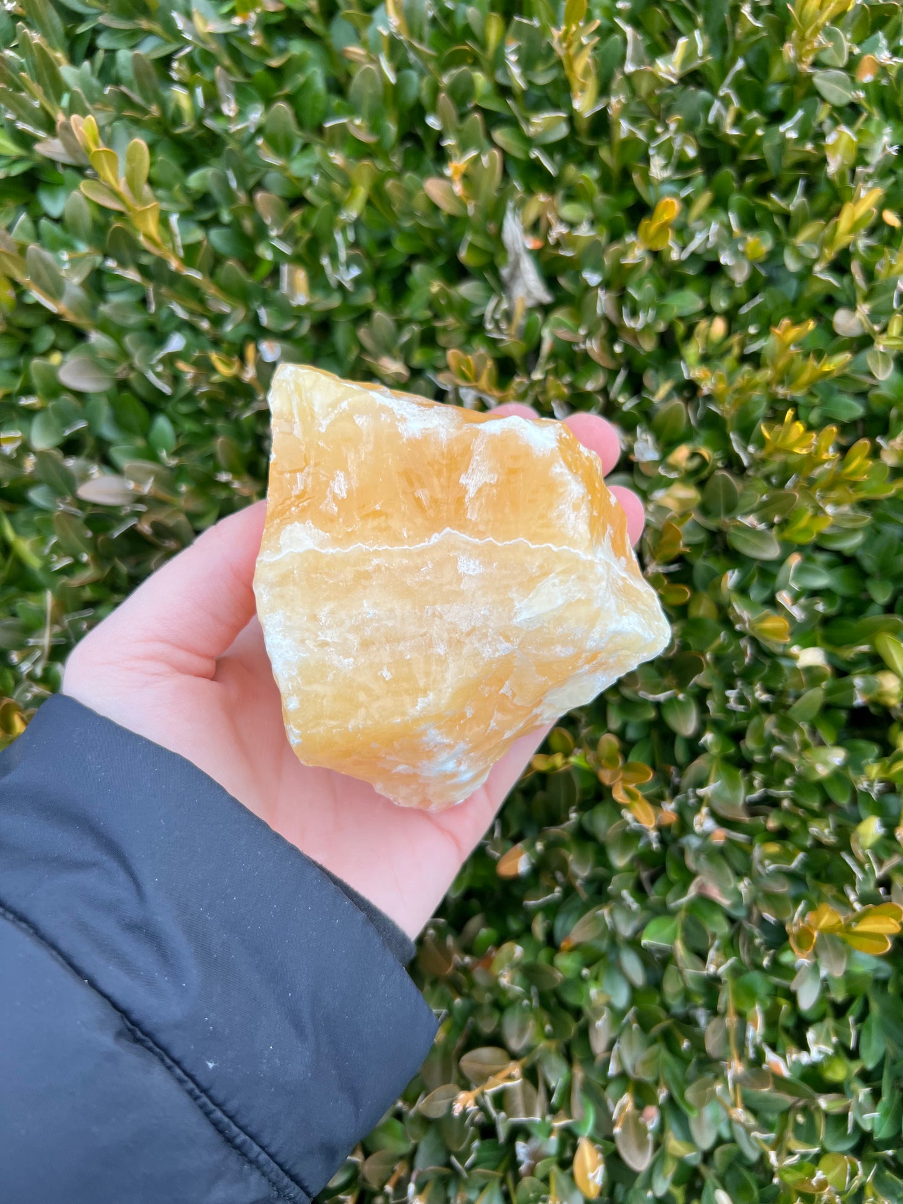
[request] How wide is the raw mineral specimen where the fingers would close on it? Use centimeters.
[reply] 8.6 centimetres
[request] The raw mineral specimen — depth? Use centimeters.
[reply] 22.2 centimetres
